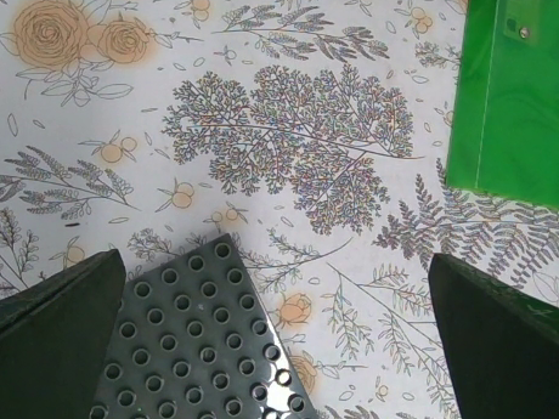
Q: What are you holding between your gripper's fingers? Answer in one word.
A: Nothing
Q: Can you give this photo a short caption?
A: Gripper above a botanical-print surface
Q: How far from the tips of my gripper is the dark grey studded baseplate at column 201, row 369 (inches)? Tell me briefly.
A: 6.4 inches, roughly.
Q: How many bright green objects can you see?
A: Just one
